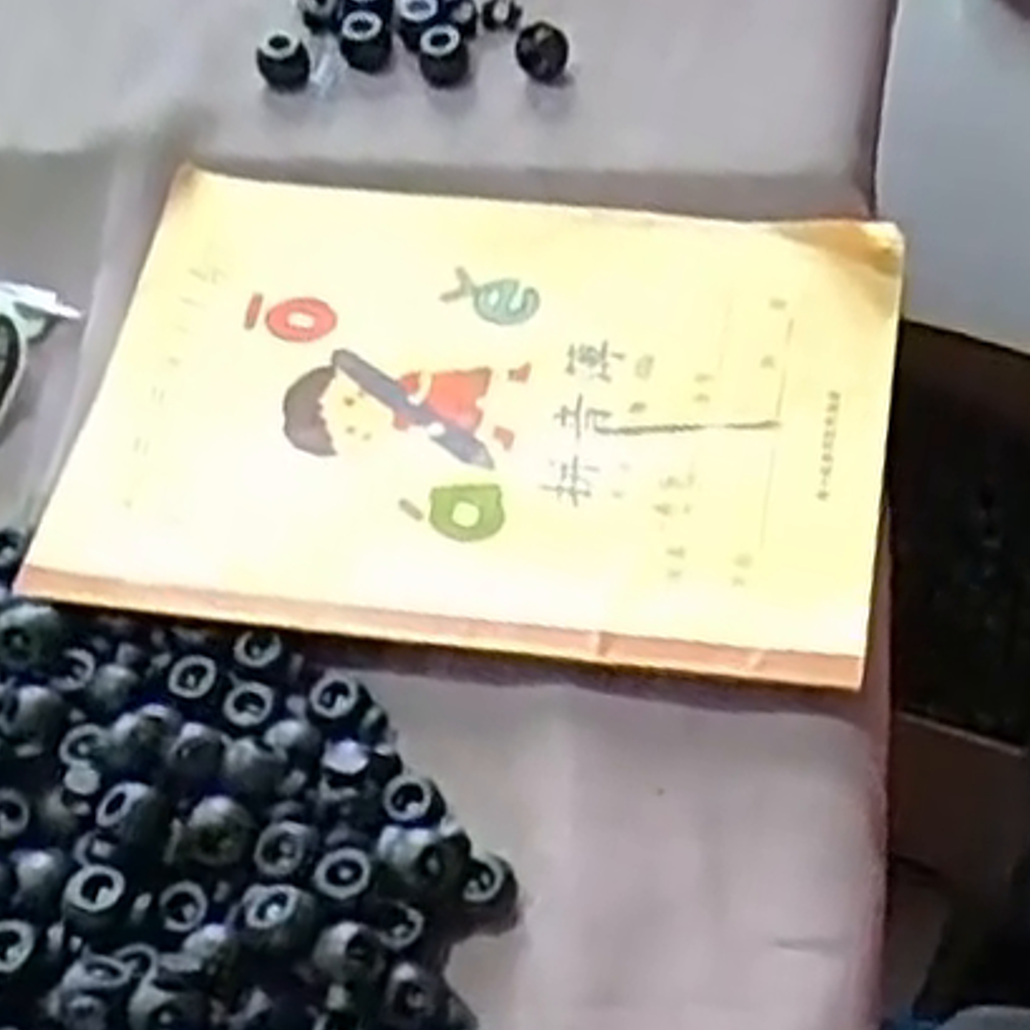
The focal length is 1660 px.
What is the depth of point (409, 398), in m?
0.42
